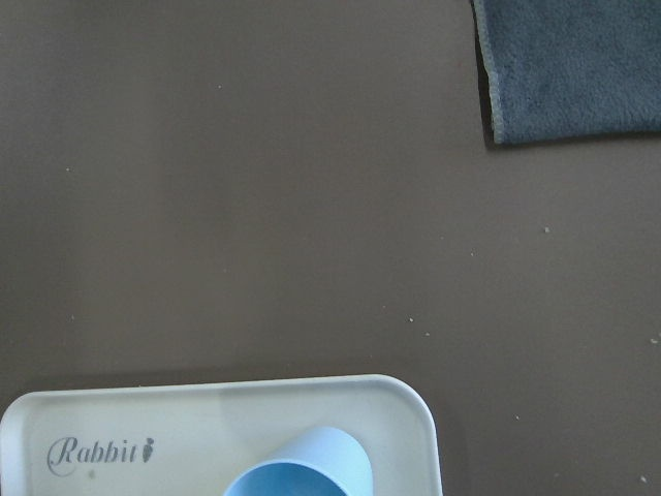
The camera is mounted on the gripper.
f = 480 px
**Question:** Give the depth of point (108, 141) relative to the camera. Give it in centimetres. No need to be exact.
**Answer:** 35 cm

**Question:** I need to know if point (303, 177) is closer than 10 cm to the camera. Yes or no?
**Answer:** No

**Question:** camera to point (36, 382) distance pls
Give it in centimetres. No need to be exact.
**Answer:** 35 cm

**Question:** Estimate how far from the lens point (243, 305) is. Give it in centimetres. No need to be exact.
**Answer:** 32 cm

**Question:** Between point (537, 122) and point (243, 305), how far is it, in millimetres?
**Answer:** 214 mm

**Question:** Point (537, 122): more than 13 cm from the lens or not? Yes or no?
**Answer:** Yes

